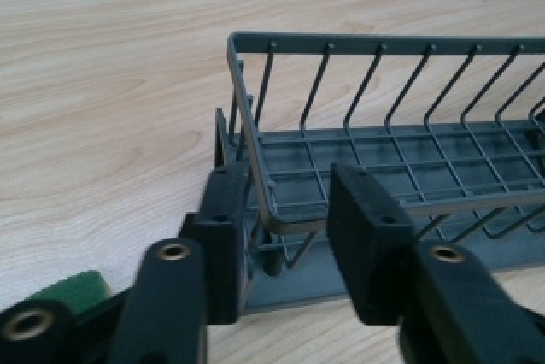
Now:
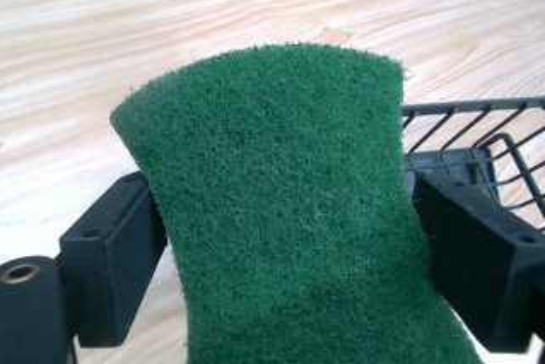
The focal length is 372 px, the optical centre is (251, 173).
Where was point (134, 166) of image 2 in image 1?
[147, 142]
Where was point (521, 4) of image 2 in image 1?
[540, 6]
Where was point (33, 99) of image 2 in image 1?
[38, 76]
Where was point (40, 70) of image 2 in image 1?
[48, 50]
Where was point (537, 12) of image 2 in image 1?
out of view
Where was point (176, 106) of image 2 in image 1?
moved
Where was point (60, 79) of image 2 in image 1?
[69, 58]
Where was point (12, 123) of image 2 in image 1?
[13, 98]
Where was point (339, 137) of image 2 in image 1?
moved
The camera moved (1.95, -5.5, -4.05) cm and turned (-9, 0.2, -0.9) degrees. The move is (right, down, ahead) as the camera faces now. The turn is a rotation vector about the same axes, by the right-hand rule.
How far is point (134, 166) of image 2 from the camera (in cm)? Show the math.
Match in image 1: (147, 142)
Lens distortion: small
With the camera's turn undone = (147, 142) rotated by (9, -0.2, 0.9) degrees = (144, 80)
Parallax in y = 80 - 166 = -86 px
Pixels from centre = 80 - 173 = -93 px
Depth = (focal length × move down - pixels from centre × move ahead) / parallax = (372 × (-5.5) - (-93) × (-4.05)) / (-86) = (-2046 - 376.65) / (-86) = -2422.65 / (-86) = 28.2 cm
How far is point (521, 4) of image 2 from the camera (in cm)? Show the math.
Match in image 1: (540, 6)
Lens distortion: small
With the camera's turn undone = (540, 6) rotated by (9, -0.2, 0.9) degrees = (567, -64)
Parallax in y = -64 - 4 = -68 px
Pixels from centre = -64 - 173 = -237 px
Depth = (focal length × move down - pixels from centre × move ahead) / parallax = (372 × (-5.5) - (-237) × (-4.05)) / (-68) = (-2046 - 959.85) / (-68) = -3005.85 / (-68) = 44.2 cm
